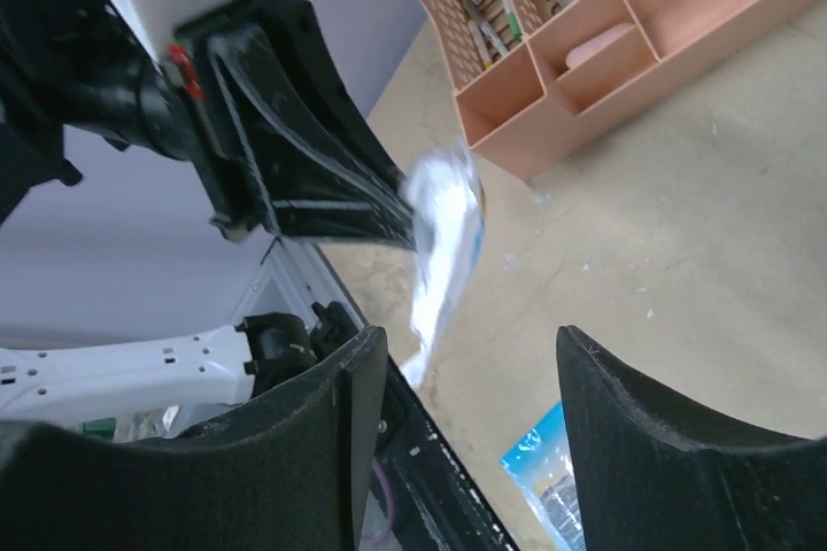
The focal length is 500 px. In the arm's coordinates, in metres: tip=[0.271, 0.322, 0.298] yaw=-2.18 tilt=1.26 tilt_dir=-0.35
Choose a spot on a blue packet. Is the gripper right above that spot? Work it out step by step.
Blue packet: pixel (536, 462)
Going straight down, the gripper lands at: (715, 385)
Offset right in the image ≈ -0.151 m
Offset up in the image ≈ -0.059 m
Image right, in the arm's axes = (cos(yaw), sin(yaw)) = (cos(-2.18), sin(-2.18)) = (-0.572, -0.820)
Image up, in the arm's axes = (-sin(yaw), cos(yaw)) = (0.820, -0.572)
Move = offset right × image right + offset up × image up = -0.151 × (-0.572, -0.820) + (-0.059) × (0.820, -0.572) = (0.038, 0.158) m
New position = tip + move = (0.271, 0.322) + (0.038, 0.158) = (0.309, 0.480) m
Length of the move = √(0.038² + 0.158²) = 0.163 m
Lined up (within 0.02 m)? 0.163 ≥ 0.02, so no
